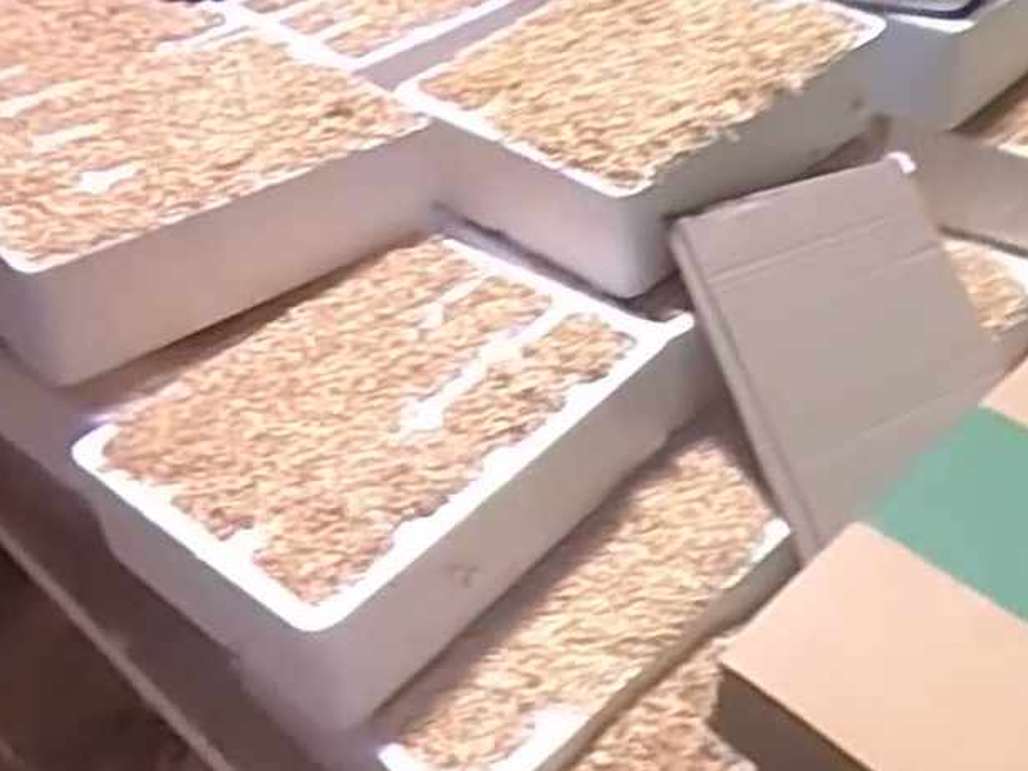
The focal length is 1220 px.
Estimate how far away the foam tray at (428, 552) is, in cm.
61.9
